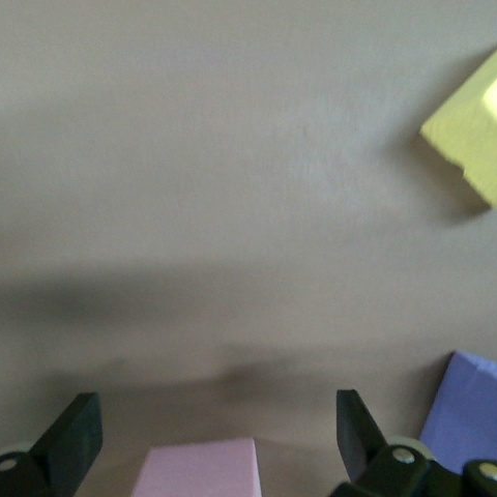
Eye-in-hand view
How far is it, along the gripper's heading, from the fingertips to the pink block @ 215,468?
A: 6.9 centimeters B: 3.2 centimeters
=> B
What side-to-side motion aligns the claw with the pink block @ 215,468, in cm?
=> left 0.4 centimeters
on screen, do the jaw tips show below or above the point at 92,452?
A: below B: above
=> B
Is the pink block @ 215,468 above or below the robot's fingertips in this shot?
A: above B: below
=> B
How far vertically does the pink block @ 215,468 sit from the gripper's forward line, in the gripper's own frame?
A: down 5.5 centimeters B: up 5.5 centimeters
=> A
